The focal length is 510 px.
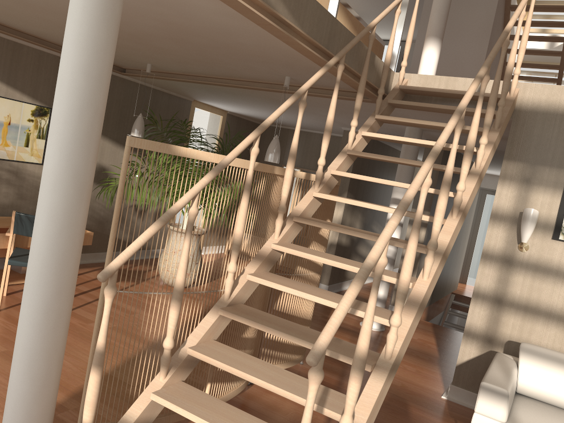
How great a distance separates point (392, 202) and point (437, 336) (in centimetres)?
179

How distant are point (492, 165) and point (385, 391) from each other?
23.3ft

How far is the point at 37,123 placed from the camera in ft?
17.9

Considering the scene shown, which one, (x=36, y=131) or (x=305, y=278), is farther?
(x=36, y=131)

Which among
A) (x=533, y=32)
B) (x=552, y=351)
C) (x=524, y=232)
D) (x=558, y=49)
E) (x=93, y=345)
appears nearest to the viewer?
(x=93, y=345)

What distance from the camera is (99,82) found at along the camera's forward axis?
6.73 ft

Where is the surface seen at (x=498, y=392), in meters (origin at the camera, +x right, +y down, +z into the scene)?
(1.33, 1.11, 3.10)

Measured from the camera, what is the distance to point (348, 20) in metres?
5.86

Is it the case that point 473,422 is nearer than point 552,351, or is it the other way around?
point 473,422

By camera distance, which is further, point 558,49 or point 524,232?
point 558,49

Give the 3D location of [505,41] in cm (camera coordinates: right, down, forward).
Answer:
(145, -110, 326)

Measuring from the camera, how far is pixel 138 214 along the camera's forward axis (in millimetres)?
7044

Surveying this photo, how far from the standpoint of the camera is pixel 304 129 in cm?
875

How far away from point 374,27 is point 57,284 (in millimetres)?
2818

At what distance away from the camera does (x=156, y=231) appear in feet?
7.07

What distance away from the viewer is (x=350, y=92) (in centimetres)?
473

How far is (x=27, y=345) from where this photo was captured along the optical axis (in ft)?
6.86

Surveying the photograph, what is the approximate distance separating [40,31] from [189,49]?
162 centimetres

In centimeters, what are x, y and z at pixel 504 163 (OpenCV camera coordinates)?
(182, -39, 414)

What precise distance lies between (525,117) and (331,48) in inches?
70.2

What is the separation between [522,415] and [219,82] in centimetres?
417

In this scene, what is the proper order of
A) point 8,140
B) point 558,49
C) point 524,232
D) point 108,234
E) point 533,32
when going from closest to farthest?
point 524,232 < point 8,140 < point 108,234 < point 558,49 < point 533,32

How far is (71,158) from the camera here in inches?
80.2
